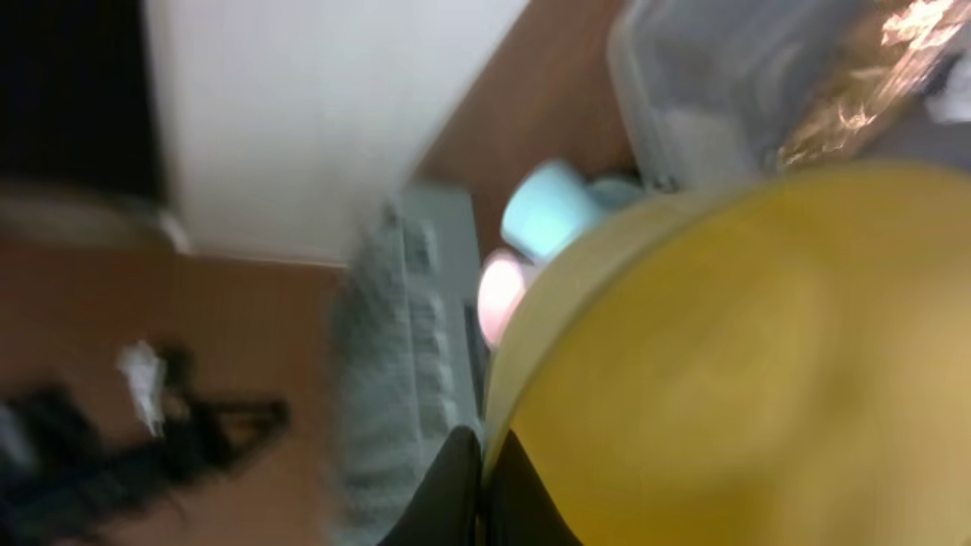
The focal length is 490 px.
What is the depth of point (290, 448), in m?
0.95
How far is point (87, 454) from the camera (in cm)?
39.1
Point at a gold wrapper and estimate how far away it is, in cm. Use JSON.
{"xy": [898, 38], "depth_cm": 23.2}
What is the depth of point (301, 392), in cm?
100.1
